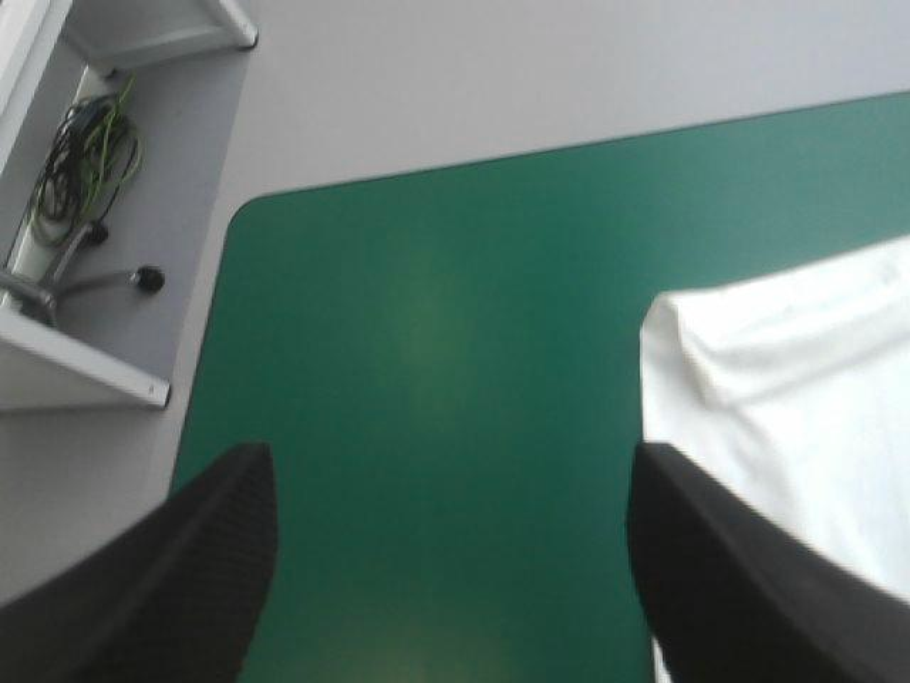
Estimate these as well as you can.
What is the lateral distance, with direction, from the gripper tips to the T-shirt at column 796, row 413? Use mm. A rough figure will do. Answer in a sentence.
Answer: I'd say 183 millimeters to the right.
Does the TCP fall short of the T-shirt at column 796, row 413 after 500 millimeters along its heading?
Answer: no
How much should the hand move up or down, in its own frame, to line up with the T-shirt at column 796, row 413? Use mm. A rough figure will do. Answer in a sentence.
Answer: Shift 113 millimeters down.
